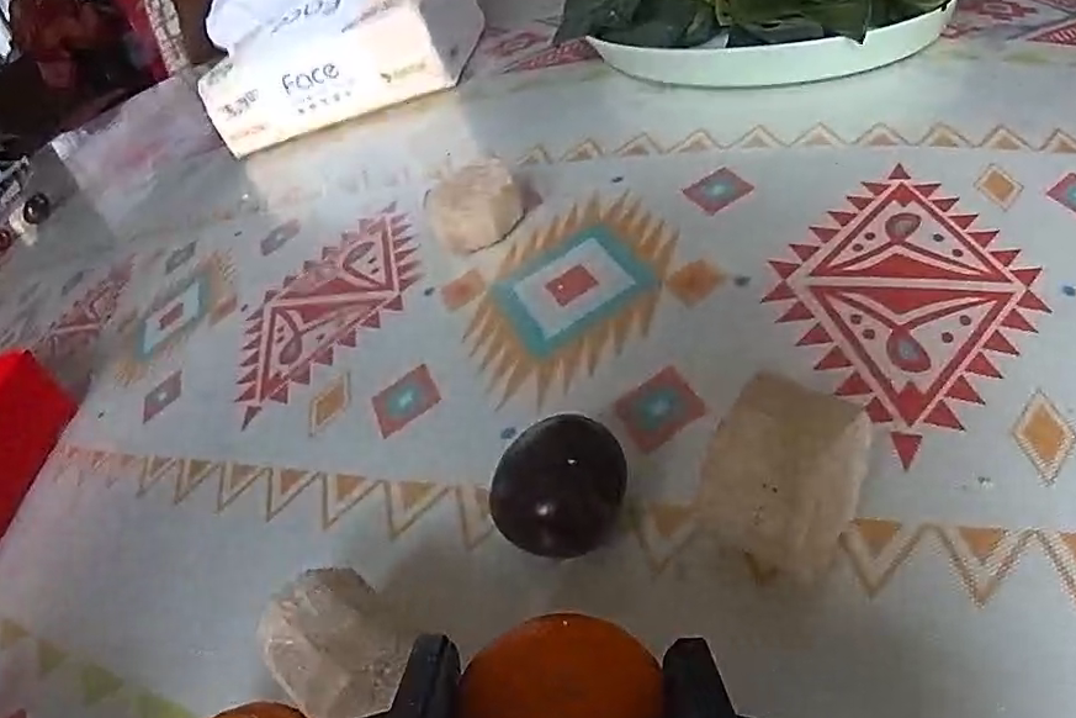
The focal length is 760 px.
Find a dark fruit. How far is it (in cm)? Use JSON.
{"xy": [561, 480], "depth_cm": 14.0}
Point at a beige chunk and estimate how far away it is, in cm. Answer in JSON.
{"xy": [786, 458], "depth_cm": 11.5}
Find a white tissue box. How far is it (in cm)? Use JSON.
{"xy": [355, 51], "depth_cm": 32.2}
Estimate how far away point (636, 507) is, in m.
0.158
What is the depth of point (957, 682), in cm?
11.3
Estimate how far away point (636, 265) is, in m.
0.208
